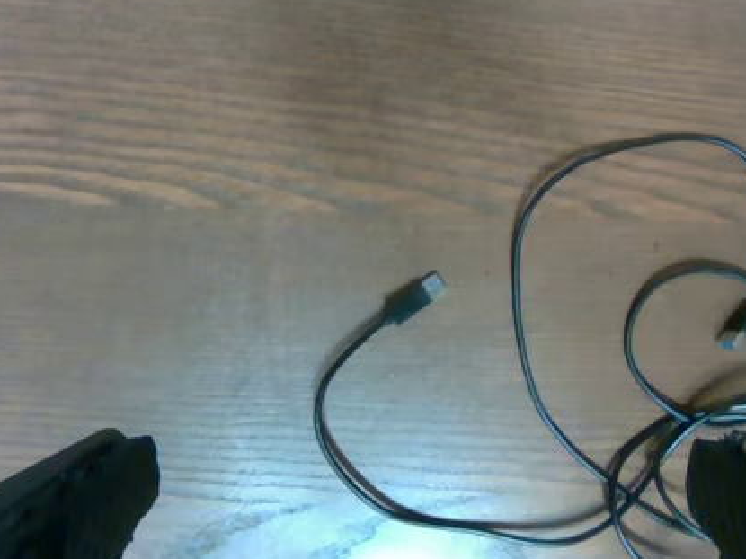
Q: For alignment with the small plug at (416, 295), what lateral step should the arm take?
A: 7 millimetres to the left
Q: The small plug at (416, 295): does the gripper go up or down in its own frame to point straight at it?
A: down
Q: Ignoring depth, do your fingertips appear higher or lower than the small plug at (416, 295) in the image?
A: lower
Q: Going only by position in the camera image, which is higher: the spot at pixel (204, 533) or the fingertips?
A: the fingertips
